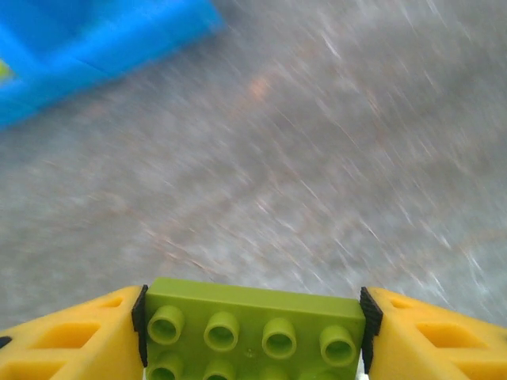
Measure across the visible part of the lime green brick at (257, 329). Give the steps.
Actual span ≈ 5.8 cm
Endpoints: (147, 329), (363, 329)
Apparent span = 363 − 147 = 216 px
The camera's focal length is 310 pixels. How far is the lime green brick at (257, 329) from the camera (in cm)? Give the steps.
Distance = focal length × actual span ÷ apparent span = 310 × 5.8 ÷ 216 = 8.3 cm
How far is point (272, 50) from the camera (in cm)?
24.4
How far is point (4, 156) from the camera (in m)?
0.330
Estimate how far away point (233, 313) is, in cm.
8.5
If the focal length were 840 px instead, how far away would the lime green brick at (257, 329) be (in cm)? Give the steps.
Distance = focal length × actual span ÷ apparent span = 840 × 5.8 ÷ 216 = 22.6 cm
